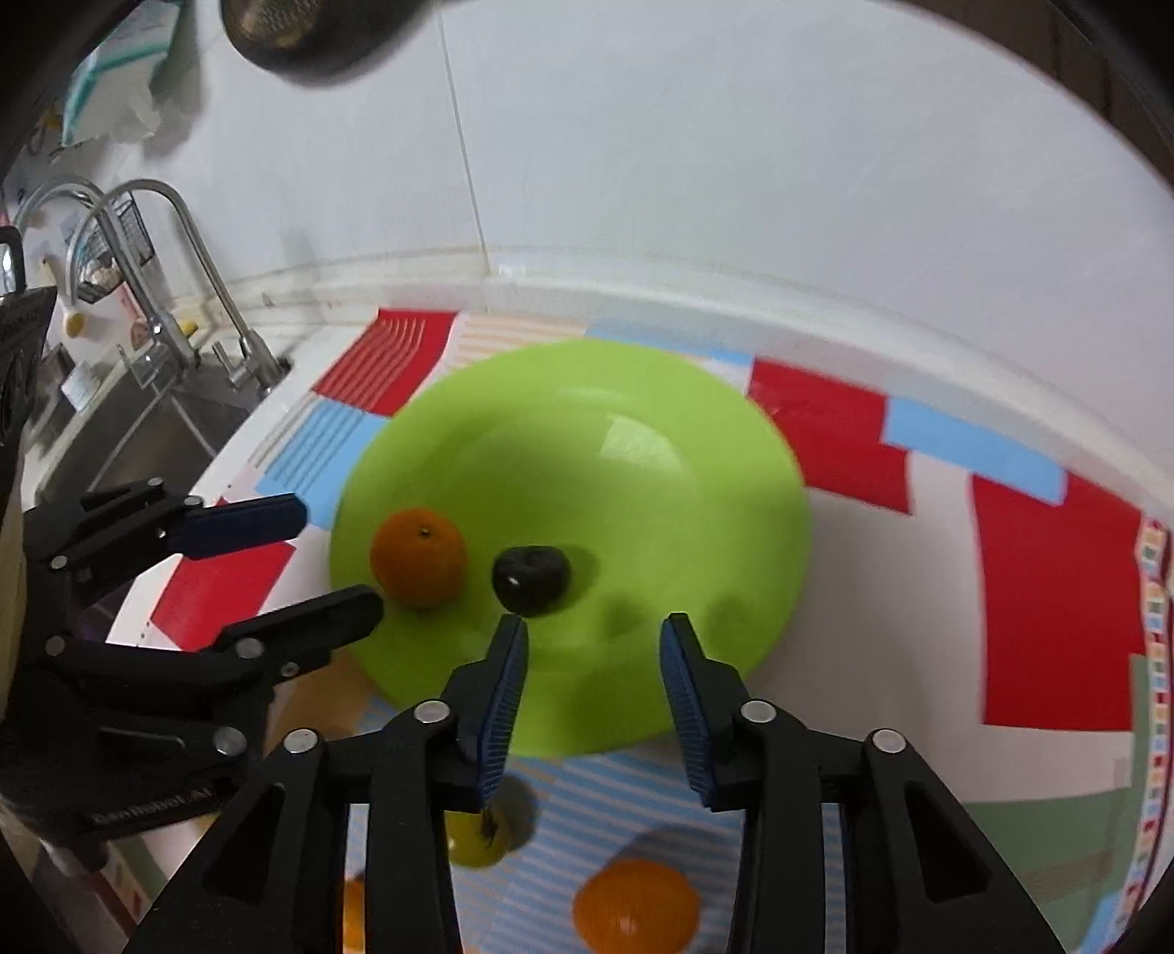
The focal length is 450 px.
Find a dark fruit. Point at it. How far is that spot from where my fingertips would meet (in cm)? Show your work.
Where the fingertips would meet: at (597, 629), depth: about 12.9 cm
Dark fruit: at (532, 577), depth: about 16.8 cm
Ahead = object depth - fingertip depth = 16.8 - 12.9 = 3.9 cm
Right of the fingertips: about -2.4 cm
Down from the fingertips: about -0.9 cm
Straight-line distance = sqrt(ahead^2 + right^2 + down^2) = sqrt(3.9^2 + (-2.4)^2 + (-0.9)^2) = 4.7 cm
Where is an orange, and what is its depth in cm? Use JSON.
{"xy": [417, 548], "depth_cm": 16.0}
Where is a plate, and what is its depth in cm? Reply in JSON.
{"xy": [617, 455], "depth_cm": 22.1}
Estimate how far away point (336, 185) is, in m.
0.244
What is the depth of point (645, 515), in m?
0.201
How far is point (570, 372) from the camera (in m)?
0.247
